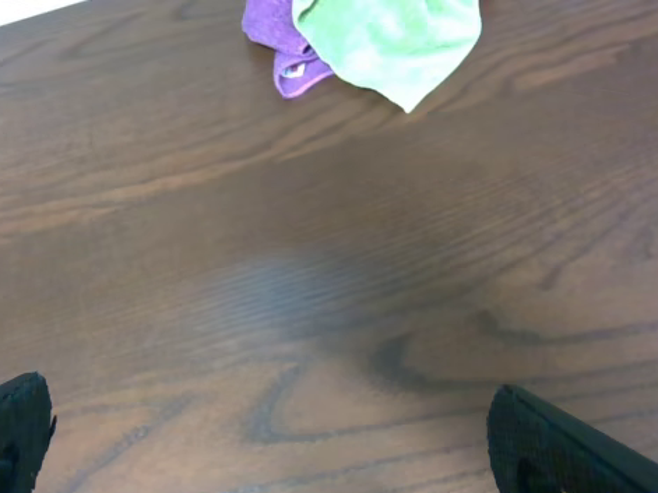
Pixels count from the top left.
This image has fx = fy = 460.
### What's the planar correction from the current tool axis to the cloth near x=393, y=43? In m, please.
right 0.114 metres / up 0.071 metres

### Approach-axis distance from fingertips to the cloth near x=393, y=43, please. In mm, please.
390 millimetres

